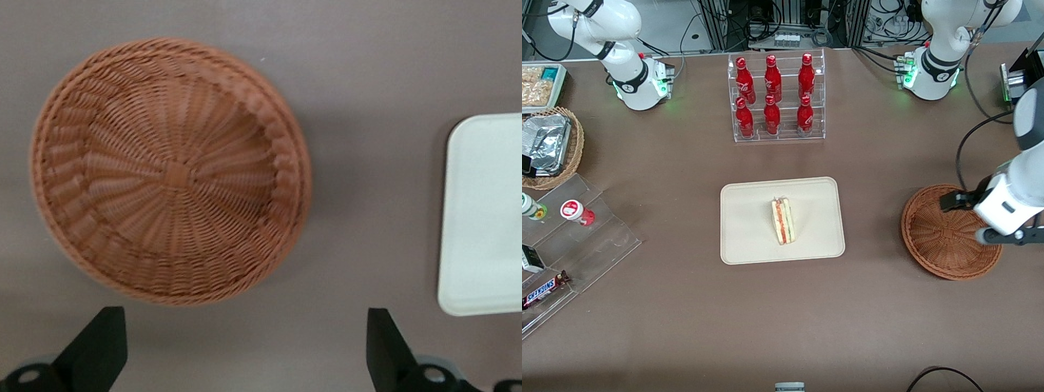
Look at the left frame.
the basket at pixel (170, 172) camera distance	0.480m
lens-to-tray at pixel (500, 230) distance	0.504m
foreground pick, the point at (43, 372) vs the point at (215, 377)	The point at (43, 372)
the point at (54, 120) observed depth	0.416m
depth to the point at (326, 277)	0.530m
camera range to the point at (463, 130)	0.461m
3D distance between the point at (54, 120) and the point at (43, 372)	0.360m
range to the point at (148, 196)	0.491m
